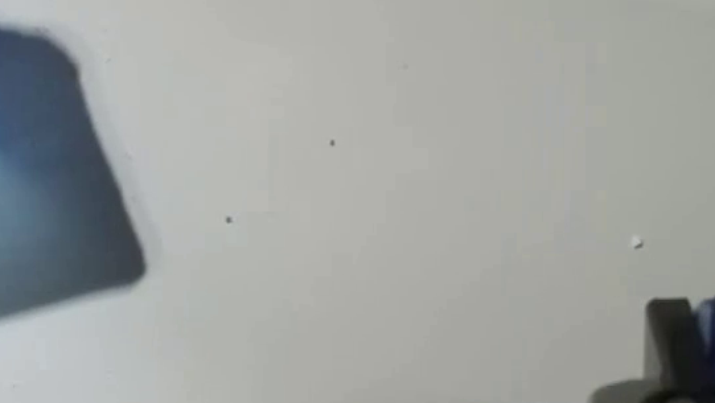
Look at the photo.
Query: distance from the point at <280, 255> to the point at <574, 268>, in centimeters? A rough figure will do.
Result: about 8 cm
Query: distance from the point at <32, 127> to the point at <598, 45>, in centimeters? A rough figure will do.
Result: about 15 cm
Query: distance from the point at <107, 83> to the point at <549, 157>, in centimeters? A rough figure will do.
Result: about 11 cm
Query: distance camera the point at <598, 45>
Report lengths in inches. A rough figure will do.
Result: about 10 in
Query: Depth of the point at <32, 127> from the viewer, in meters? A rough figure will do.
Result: about 0.26 m
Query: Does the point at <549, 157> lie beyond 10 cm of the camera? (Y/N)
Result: Y
